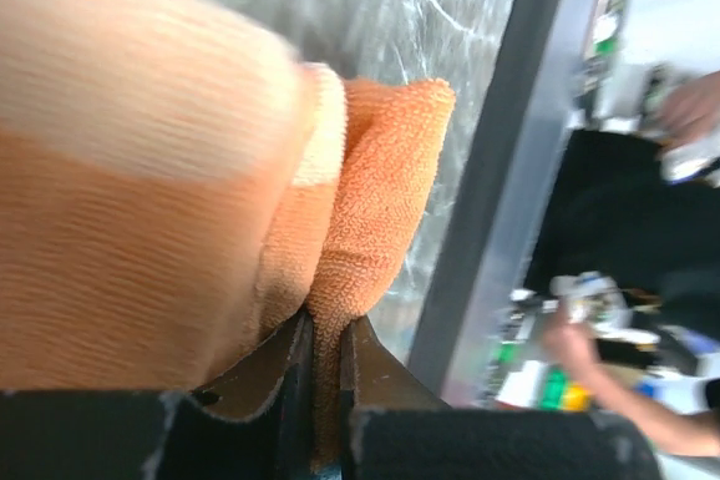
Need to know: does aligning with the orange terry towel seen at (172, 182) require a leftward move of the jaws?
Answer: Yes
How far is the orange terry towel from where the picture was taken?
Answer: 8.6 centimetres
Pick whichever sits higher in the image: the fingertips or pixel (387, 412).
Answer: The fingertips
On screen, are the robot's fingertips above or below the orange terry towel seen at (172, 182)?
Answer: Below
